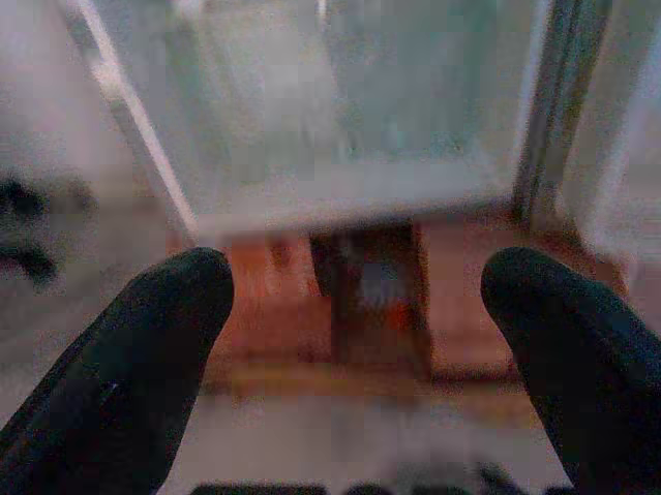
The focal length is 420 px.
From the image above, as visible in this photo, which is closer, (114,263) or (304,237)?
(304,237)

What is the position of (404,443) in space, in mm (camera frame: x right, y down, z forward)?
(94, 251, 538)

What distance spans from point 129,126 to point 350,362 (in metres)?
0.415

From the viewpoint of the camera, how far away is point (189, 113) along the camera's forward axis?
509 millimetres

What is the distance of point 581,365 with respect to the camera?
7.1cm

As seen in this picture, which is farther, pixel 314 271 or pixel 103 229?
pixel 103 229

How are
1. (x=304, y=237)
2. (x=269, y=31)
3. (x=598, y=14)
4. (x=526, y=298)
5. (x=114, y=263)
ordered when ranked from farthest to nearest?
(x=114, y=263), (x=304, y=237), (x=269, y=31), (x=598, y=14), (x=526, y=298)

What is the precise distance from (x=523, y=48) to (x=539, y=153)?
104 mm

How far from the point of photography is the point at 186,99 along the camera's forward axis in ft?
1.644

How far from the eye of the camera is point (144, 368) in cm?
6.5

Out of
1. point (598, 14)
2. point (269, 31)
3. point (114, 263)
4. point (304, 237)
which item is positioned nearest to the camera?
point (598, 14)

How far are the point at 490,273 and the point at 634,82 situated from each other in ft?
0.911

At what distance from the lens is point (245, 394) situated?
0.603 meters

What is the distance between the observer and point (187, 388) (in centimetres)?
8.3

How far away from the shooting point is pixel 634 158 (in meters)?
0.315

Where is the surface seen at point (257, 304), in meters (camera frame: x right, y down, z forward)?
(-0.111, 0.086, 0.635)

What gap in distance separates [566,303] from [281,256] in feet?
1.708

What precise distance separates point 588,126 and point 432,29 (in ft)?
0.687

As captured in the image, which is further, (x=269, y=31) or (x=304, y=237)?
(x=304, y=237)

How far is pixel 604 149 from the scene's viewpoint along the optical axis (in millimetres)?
323

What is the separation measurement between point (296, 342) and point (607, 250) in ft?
1.270

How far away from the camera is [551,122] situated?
0.401 metres

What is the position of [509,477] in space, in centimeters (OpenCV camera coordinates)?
(21.1, 27.3, 49.6)
